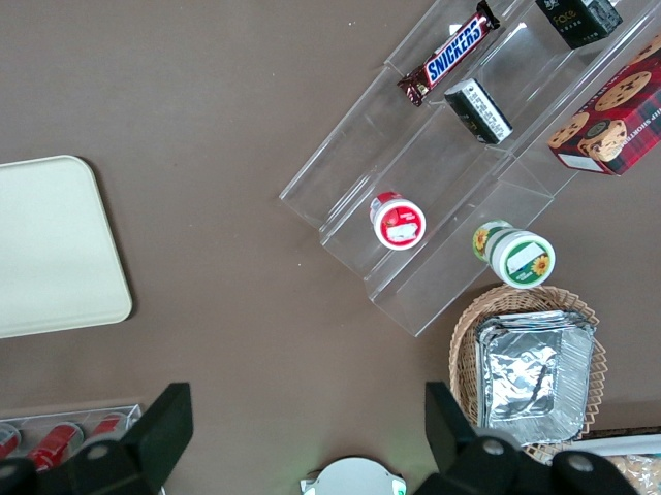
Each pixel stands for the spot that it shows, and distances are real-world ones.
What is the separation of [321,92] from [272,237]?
8.60 inches

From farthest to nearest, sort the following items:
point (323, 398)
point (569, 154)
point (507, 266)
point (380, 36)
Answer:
point (323, 398) → point (380, 36) → point (569, 154) → point (507, 266)

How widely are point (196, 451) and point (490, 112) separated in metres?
0.697

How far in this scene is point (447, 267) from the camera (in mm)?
552

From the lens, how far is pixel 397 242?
0.398 meters

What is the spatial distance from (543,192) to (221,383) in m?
0.558

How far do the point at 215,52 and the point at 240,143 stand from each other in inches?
4.67

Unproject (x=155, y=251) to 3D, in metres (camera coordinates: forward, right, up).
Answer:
(0.614, -0.271, -0.010)

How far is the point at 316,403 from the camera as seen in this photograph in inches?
27.41

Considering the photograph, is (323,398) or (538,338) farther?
(323,398)

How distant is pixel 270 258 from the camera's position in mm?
620

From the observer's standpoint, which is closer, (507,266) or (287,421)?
(507,266)

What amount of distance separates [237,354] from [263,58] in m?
0.447

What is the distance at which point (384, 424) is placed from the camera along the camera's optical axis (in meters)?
0.713

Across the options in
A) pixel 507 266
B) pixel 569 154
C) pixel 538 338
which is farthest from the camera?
pixel 538 338

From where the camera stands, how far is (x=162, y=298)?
63.5cm

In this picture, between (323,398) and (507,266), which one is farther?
(323,398)

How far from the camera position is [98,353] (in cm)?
65.8

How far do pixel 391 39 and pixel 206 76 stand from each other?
251 millimetres

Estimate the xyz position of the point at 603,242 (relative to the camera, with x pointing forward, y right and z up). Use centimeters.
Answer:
(63.0, 40.7, 0.2)

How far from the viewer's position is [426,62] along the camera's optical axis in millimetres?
462

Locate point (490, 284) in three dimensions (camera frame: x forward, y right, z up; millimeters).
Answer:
(658, 246, -64)

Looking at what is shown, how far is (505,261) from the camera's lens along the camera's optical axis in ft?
1.263
